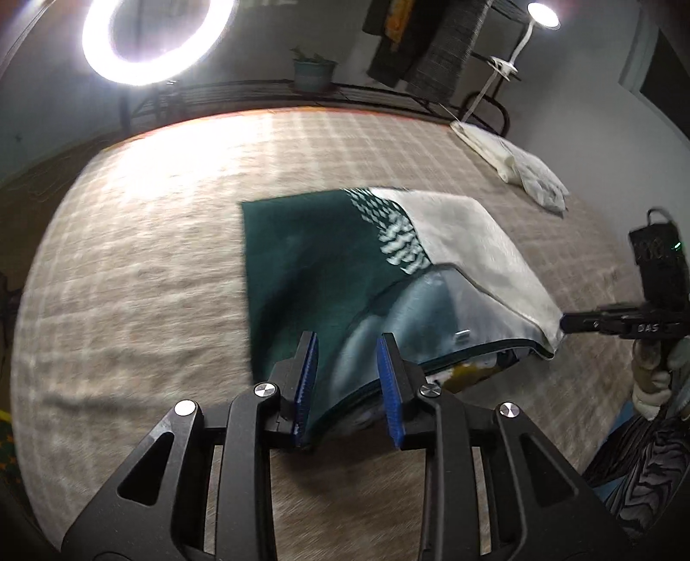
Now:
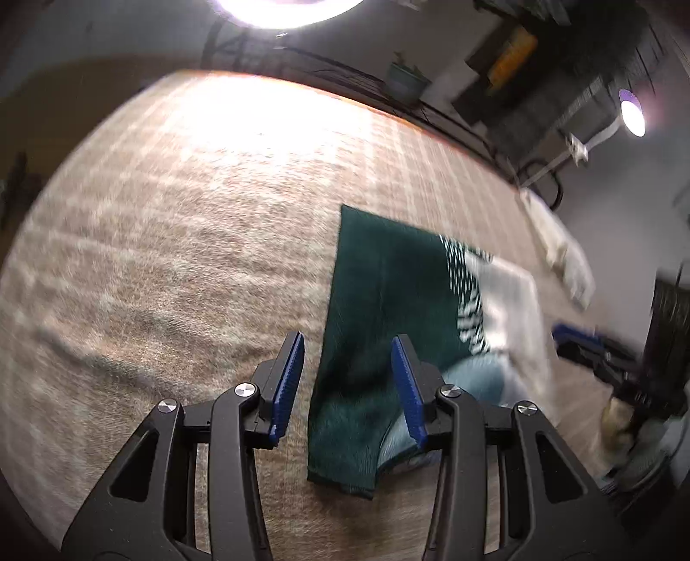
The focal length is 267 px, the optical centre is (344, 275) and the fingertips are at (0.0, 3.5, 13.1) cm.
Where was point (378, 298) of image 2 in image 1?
[293, 270]
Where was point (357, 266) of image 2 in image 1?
[266, 250]
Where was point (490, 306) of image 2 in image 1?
[423, 226]
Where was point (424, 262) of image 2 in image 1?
[333, 217]
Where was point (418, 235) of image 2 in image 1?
[321, 197]
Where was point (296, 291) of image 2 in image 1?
[216, 292]
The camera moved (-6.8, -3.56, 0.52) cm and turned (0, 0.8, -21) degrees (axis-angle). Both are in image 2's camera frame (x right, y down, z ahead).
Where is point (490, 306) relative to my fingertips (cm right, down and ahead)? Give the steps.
In image 1: (423, 226)
Lens distortion: too large to triangulate
Depth by eye ≈ 23.6 cm
Right of the camera ≈ 14.5 cm
Down from the camera ≈ 3.1 cm
Offset = (right, down, depth) - fingertips = (14.5, 3.1, 23.6) - (0.0, 3.5, 13.1) = (14.5, -0.4, 10.5) cm
Between the fingers? no
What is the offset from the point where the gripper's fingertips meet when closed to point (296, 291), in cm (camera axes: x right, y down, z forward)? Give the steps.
In image 1: (216, 292)
Lens distortion: too large to triangulate
Depth by eye ≈ 18.9 cm
Right of the camera = (x - centre x) * depth / focal length = (296 - 344) * 18.9 / 267 = -3.4 cm
Down from the camera = (y - centre y) * depth / focal length = (291 - 275) * 18.9 / 267 = 1.1 cm
Offset = (right, down, depth) - fingertips = (-3.4, 1.1, 18.9) - (0.0, 3.5, 13.1) = (-3.4, -2.4, 5.8) cm
Between the fingers? no
